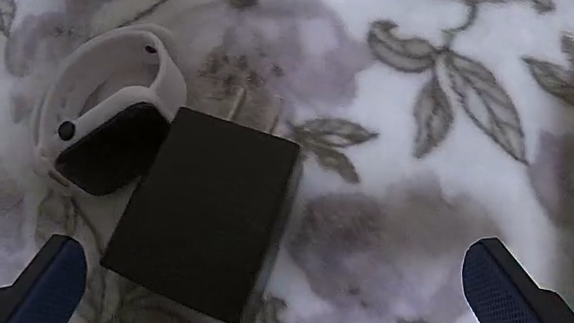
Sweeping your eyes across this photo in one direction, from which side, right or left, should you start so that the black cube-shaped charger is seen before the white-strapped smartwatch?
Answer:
Right
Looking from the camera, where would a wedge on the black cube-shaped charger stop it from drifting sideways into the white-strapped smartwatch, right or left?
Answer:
Left
